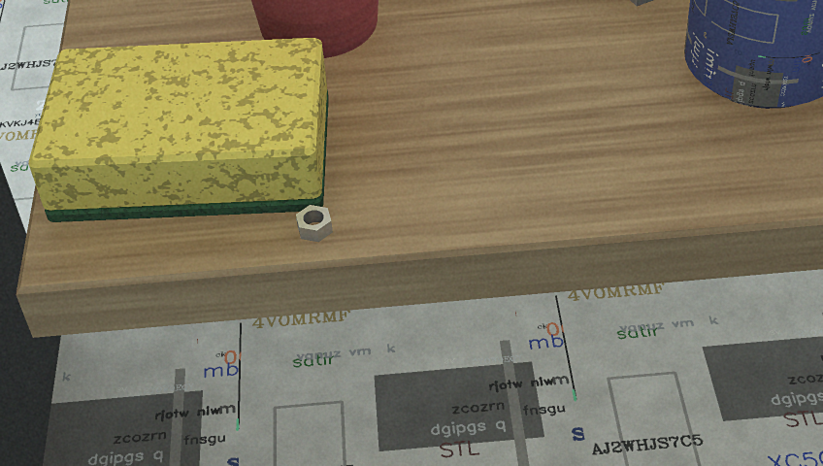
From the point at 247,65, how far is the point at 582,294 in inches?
44.03

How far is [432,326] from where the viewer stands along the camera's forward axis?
1611 mm

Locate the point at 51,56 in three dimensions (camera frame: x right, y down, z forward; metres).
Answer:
(-0.532, -0.261, 2.009)

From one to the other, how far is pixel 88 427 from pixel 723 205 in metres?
1.134

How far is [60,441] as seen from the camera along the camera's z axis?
1522 millimetres

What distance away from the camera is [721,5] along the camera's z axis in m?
0.543

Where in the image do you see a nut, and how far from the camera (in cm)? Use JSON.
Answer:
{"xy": [311, 217], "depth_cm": 53.8}

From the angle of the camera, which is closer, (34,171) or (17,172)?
(34,171)

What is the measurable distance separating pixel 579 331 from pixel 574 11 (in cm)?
99.9

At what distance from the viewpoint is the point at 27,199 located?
1798 millimetres

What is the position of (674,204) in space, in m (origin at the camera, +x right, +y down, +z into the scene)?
(0.104, -0.011, 0.537)

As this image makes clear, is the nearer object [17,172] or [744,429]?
[744,429]

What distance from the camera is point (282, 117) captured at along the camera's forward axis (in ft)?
1.753

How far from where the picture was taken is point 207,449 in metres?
1.504

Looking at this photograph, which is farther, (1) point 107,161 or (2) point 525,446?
(2) point 525,446

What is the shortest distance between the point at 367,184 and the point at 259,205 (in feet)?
0.148

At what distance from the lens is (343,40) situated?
23.90 inches

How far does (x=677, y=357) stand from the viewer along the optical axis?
1.560 meters
